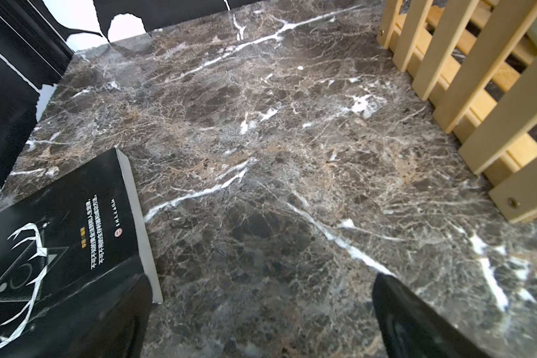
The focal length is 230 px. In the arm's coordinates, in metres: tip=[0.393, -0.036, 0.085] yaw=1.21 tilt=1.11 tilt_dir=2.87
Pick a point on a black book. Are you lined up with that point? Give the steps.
Black book: pixel (42, 240)
Spot straight below the gripper: (280, 303)
Gap right in the picture ~ -0.195 m
Gap up in the picture ~ 0.045 m
Picture right, in the arm's axes = (cos(yaw), sin(yaw)) = (cos(1.21), sin(1.21)) = (0.353, 0.936)
Picture up, in the arm's axes = (-sin(yaw), cos(yaw)) = (-0.936, 0.353)
Move = gap right * picture right + gap up * picture up = -0.195 * (0.353, 0.936) + 0.045 * (-0.936, 0.353) = (-0.111, -0.167) m
Goal = tip + move = (0.393, -0.036) + (-0.111, -0.167) = (0.282, -0.203) m
Distance to move = sqrt((-0.111)**2 + (-0.167)**2) = 0.201 m
Lined up (within 0.02 m)? 0.201 >= 0.02, so no
